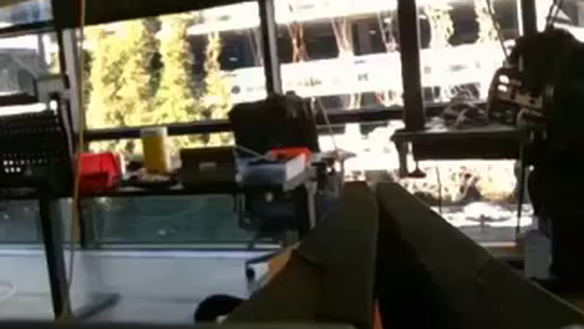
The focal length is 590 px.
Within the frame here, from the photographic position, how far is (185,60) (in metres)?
3.196

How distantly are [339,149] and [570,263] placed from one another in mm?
2336

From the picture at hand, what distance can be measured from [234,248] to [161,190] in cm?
133.2

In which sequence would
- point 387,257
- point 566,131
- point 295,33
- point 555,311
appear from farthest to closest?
point 295,33 → point 566,131 → point 387,257 → point 555,311

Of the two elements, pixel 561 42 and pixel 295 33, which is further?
pixel 295 33

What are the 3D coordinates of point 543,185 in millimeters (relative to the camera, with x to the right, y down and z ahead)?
(298, 24, 684)

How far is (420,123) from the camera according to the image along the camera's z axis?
139.9 centimetres

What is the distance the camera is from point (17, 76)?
141.10 inches

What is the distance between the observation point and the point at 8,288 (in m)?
3.368

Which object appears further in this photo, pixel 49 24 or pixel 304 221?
pixel 49 24

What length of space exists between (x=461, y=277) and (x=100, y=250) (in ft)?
13.491

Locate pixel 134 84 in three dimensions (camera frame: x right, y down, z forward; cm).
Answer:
(-88.7, -46.0, 332.7)

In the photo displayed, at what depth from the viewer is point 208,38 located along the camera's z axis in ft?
10.258

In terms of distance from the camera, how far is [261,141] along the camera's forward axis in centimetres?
278.6

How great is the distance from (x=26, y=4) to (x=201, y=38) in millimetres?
1153

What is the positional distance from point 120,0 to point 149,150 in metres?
1.089

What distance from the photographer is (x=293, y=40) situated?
9.814 ft

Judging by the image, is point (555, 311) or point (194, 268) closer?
point (555, 311)

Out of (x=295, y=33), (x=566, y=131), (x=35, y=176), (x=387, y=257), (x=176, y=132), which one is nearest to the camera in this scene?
(x=387, y=257)

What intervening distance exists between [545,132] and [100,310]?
2.843 meters

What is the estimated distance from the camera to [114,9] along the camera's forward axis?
3262 mm

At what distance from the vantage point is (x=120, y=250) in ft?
12.870

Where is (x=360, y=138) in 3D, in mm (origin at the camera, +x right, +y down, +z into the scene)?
(354, -138, 2996)
